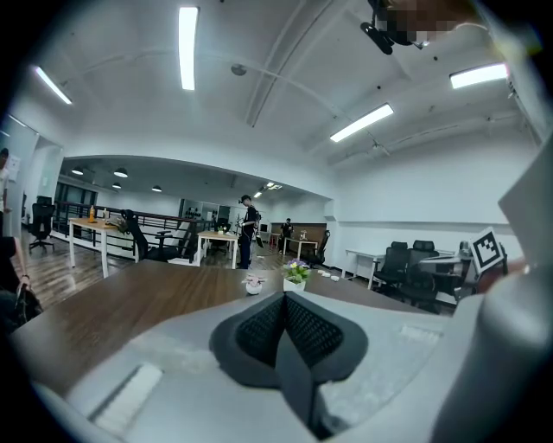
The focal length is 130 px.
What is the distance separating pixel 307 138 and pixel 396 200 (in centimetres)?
249.0

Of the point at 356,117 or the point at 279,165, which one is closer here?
the point at 356,117

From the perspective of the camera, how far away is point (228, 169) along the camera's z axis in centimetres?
245.6

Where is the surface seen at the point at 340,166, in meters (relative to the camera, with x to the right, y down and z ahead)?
(1.772, -1.653, 3.384)

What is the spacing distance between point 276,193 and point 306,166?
3135 mm

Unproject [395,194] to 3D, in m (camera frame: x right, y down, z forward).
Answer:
(2.410, -0.614, 2.150)

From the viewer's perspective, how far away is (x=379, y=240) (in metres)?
2.48

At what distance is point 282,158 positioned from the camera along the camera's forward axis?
2.92 m

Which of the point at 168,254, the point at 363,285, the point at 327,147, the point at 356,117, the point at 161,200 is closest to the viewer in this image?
the point at 168,254

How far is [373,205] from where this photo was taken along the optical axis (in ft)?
8.52

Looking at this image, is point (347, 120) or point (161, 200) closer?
point (347, 120)

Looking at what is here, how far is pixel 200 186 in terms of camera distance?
424.3 cm

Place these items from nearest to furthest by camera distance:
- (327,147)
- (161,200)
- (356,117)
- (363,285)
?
(356,117) < (363,285) < (327,147) < (161,200)

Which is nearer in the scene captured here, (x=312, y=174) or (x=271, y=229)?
(x=312, y=174)

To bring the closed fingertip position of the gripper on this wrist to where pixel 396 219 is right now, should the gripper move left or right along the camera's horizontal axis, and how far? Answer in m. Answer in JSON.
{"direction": "right", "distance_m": 2.360}

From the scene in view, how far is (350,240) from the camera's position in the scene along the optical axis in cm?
318.4

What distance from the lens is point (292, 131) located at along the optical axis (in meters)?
2.69

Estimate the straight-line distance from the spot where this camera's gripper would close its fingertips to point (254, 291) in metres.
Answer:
0.41

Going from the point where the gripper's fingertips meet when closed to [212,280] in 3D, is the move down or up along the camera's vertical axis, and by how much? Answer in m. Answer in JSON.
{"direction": "down", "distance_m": 0.210}

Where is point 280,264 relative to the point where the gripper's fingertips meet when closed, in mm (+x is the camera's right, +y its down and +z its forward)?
(18, 1130, 3574)

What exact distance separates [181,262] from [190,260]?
7.41 inches

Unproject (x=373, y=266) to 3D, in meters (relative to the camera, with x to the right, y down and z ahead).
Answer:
(1.803, 0.829, 2.111)

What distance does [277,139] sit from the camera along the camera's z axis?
2.84 m

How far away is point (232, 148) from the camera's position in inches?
96.59

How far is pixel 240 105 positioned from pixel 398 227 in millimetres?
4091

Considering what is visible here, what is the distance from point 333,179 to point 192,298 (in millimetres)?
4037

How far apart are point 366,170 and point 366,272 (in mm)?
2529
